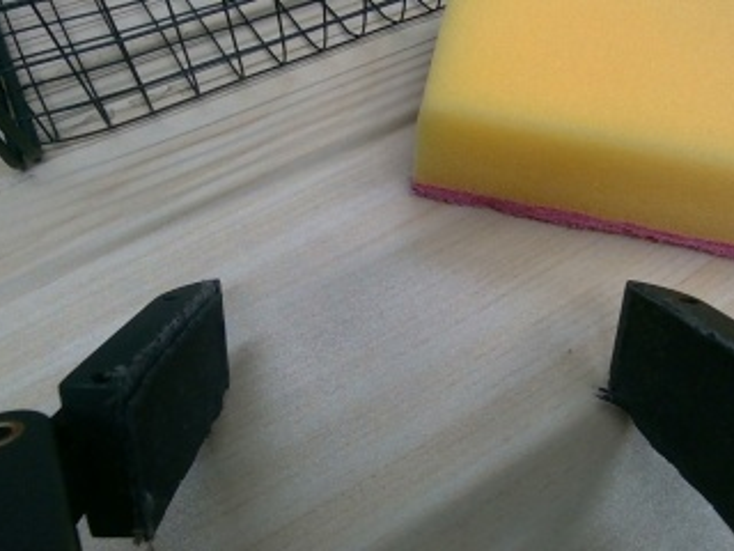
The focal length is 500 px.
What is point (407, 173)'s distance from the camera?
0.432 ft

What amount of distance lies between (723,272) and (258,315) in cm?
11.1

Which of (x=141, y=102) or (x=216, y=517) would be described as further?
(x=141, y=102)

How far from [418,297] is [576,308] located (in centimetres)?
3.6

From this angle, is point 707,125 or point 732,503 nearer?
point 732,503

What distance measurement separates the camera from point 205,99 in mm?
145

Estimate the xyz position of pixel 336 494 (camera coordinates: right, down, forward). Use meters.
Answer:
(-0.006, 0.042, 0.096)

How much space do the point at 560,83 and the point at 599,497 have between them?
0.284 ft

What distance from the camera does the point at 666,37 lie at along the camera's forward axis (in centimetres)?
11.6

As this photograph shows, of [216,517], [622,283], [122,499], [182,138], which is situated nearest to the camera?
[122,499]

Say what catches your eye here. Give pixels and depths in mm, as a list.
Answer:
- tabletop (326, 345): 110 mm
- sponge (647, 104): 107 mm

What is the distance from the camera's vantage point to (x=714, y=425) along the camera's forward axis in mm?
69

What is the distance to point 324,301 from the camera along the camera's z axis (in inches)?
4.52

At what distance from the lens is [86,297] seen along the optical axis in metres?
0.12

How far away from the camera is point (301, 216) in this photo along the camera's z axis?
126mm

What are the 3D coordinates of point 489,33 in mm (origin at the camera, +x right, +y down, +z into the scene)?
(29, -57, 117)

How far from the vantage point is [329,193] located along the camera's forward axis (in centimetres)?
12.9

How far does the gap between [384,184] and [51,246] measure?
0.08 m
